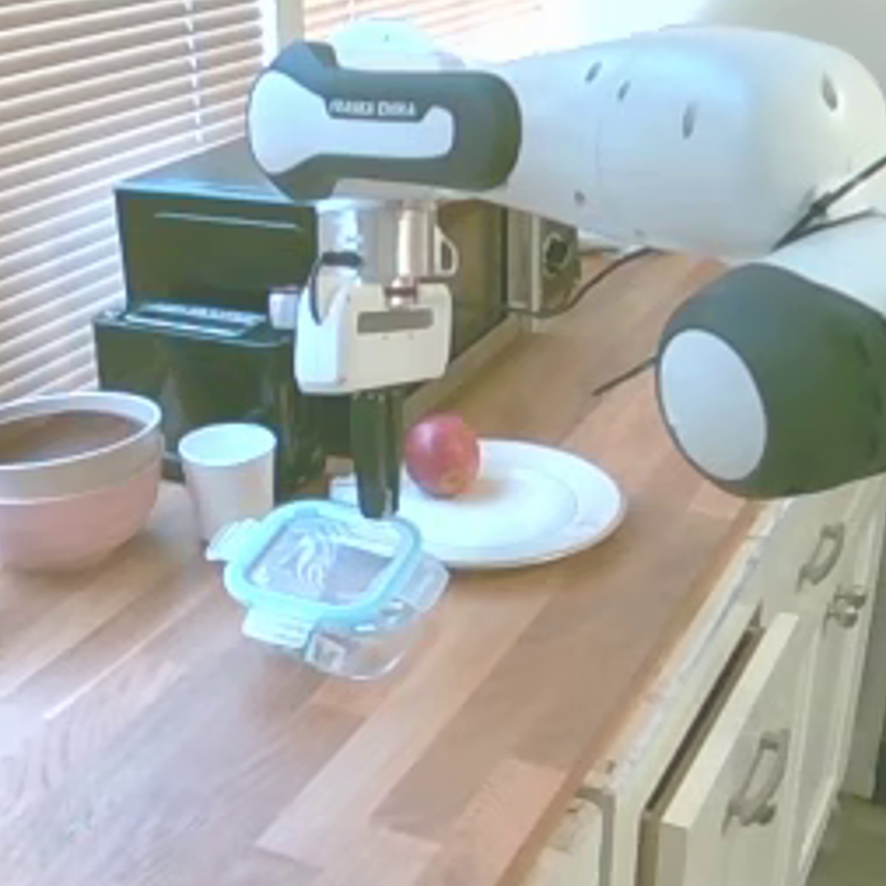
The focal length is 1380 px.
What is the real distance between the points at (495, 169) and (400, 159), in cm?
7.2
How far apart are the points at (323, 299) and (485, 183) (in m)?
0.22
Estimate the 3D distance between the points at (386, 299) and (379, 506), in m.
0.15
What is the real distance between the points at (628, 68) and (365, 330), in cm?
33.1
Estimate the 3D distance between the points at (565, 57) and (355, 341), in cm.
28.8
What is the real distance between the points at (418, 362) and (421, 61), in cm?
24.0
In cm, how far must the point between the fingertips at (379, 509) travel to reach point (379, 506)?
1.0
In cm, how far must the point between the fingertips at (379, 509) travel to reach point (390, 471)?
3.2
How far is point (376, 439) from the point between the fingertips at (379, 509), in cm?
5.9
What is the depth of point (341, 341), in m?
0.94
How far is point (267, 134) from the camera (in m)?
0.86
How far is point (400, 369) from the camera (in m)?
1.02
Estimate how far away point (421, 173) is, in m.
0.76
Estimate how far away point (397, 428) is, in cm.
103.7
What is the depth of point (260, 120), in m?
0.86
